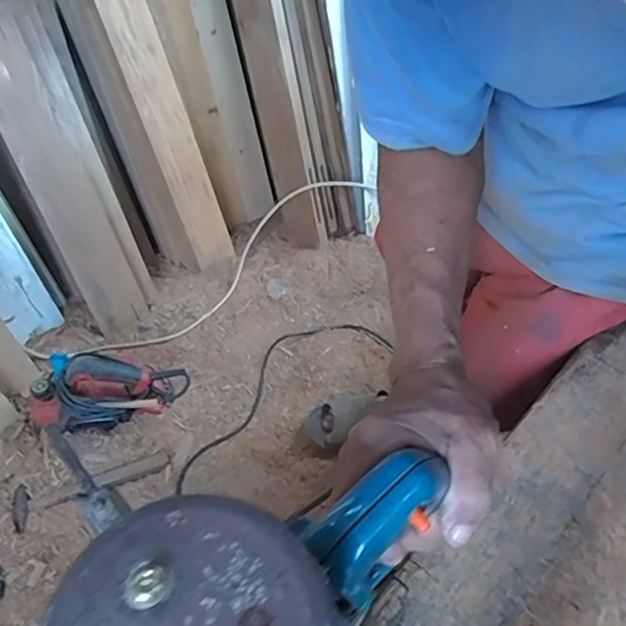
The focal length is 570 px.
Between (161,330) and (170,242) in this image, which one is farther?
(170,242)

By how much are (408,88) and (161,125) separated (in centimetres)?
104.1

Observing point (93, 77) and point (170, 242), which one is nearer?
point (93, 77)

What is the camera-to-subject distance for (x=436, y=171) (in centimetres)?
43.9

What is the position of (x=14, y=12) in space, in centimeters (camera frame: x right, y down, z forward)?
(-64.2, -64.6, 122.9)

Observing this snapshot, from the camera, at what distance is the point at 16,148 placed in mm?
1167

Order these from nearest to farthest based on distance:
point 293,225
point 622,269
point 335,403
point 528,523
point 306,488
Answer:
point 528,523 → point 622,269 → point 306,488 → point 335,403 → point 293,225

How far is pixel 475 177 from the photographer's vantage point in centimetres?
45.4

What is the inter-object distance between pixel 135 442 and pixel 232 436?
191mm

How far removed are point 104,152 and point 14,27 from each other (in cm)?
30.3

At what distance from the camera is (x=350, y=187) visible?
147.5cm

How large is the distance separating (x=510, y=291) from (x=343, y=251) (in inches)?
35.72

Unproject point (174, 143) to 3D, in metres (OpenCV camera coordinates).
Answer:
(-0.328, -0.399, 1.348)

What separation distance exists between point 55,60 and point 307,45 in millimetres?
570

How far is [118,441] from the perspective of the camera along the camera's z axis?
1132 mm

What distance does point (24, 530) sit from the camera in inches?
40.08

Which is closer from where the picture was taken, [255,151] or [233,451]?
[233,451]

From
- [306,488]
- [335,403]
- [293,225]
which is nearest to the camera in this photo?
[306,488]

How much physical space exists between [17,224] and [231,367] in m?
0.59

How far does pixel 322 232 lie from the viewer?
4.968 ft

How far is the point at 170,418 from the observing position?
1173 millimetres

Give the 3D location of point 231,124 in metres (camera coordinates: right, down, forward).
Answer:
(-0.214, -0.496, 1.506)

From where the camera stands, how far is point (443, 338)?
1.256 ft
